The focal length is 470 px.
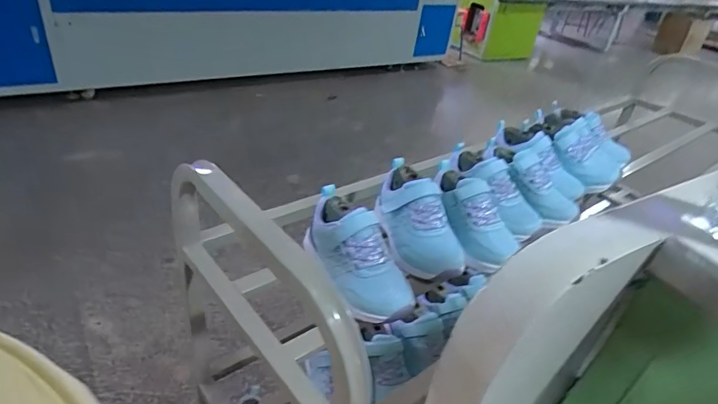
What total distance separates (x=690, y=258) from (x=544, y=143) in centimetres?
40.2

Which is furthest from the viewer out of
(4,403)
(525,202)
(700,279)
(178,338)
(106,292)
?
(106,292)

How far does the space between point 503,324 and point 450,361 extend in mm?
50

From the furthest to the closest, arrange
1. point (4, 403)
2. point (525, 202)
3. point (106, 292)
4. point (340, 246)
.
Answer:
point (106, 292) → point (525, 202) → point (340, 246) → point (4, 403)

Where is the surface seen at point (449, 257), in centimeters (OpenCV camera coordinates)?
(9.6, 5.9, 49.3)

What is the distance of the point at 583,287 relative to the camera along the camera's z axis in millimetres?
286

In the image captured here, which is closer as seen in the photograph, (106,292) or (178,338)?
(178,338)

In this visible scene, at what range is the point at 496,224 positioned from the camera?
53.5cm

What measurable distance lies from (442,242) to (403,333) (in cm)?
22.2

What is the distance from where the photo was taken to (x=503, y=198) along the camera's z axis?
58.8cm

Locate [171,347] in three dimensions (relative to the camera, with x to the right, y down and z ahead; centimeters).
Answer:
(-67.3, 52.5, 166.6)

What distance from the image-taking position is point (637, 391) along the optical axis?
1.175 feet

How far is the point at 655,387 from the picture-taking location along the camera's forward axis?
346 mm

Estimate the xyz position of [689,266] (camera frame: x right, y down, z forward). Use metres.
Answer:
(0.223, 0.044, 0.313)

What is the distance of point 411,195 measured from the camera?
526mm

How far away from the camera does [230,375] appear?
2.126ft

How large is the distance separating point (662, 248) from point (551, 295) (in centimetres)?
11.1

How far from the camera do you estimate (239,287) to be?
467 millimetres

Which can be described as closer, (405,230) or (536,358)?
(536,358)

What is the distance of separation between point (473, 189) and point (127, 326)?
1.59 m

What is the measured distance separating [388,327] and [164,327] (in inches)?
52.19

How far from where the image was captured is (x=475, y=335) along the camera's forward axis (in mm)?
296

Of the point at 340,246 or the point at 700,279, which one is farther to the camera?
the point at 340,246
